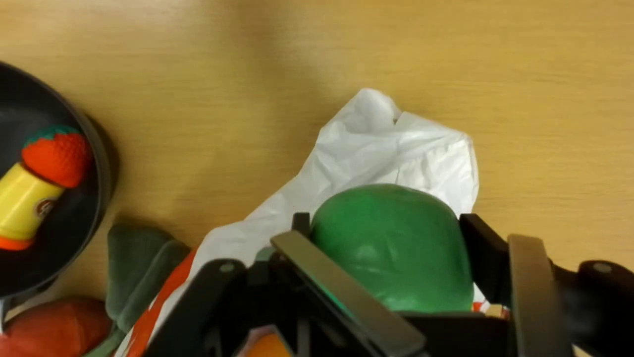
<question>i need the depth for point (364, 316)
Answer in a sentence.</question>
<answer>From the look of it, point (364, 316) is 82 millimetres from the camera.</answer>
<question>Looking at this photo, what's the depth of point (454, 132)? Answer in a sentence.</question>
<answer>The picture puts point (454, 132) at a depth of 277 millimetres.</answer>
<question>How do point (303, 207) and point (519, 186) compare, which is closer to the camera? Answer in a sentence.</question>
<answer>In this photo, of point (303, 207) and point (519, 186), the one closer to the camera is point (303, 207).</answer>
